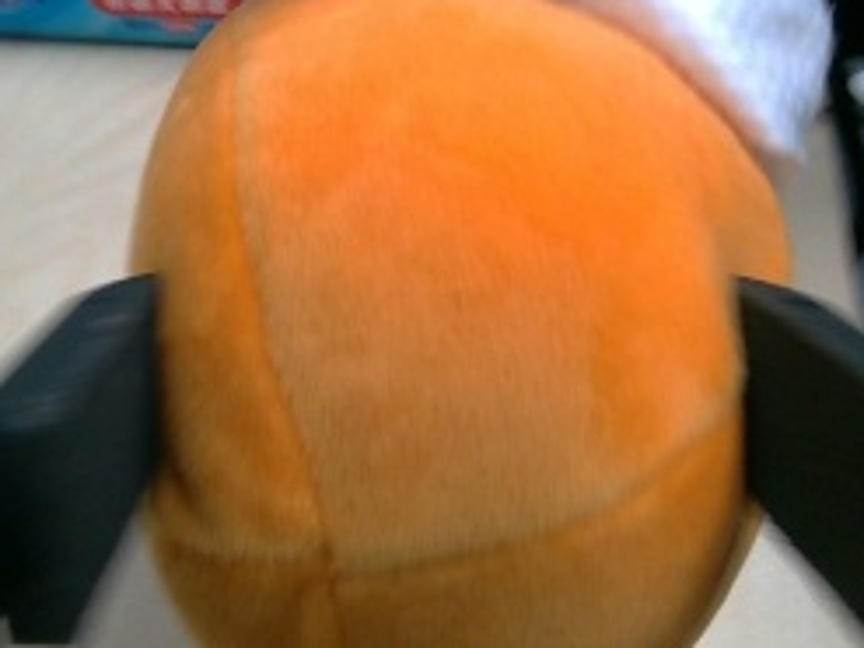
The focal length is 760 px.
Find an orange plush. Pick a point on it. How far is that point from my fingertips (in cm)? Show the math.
Where the fingertips would meet: at (435, 320), depth ~ 11.4 cm
Orange plush: at (459, 211), depth ~ 7.7 cm
Forward = object depth - fingertip depth = 7.7 - 11.4 = -3.7 cm
Right of the fingertips ~ -0.1 cm
Down from the fingertips ~ -1.3 cm
Total distance = sqrt(forward**2 + right**2 + down**2) = sqrt((-3.7)**2 + (-0.1)**2 + (-1.3)**2) = 3.9 cm
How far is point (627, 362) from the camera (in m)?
0.077
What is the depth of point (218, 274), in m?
0.081
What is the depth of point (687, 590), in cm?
7.9
